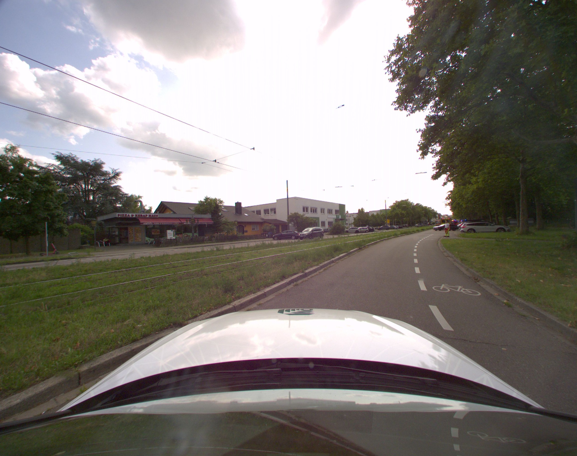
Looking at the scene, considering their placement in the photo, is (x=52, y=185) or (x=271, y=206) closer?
(x=52, y=185)

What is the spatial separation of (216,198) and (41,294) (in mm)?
32801

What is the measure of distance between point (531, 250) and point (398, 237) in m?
15.0

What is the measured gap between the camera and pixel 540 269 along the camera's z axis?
239 inches

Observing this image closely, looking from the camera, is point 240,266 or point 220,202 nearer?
point 240,266

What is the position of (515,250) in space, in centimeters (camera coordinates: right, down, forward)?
(976, 102, 943)

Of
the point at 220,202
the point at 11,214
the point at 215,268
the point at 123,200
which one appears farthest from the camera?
the point at 123,200

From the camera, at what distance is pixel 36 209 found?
734 inches

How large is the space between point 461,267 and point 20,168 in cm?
3198

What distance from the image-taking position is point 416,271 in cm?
705

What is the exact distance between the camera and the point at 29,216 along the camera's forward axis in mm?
18447

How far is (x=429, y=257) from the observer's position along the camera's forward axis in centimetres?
960

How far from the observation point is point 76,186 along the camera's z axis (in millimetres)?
45073

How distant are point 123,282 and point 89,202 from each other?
195 ft

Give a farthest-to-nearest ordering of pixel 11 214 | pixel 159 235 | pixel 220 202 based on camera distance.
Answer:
pixel 220 202, pixel 159 235, pixel 11 214

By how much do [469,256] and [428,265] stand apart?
2.47 metres

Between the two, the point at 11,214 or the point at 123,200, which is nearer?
the point at 11,214

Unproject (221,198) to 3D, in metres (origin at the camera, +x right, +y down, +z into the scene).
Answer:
(-12.18, -4.69, 36.78)

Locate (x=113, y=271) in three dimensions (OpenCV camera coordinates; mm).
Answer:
(-7221, 1779, 8700)

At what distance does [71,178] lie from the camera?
42.0 metres

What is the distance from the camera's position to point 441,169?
15.2 m

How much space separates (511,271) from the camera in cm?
594

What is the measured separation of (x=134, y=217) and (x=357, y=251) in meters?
28.2
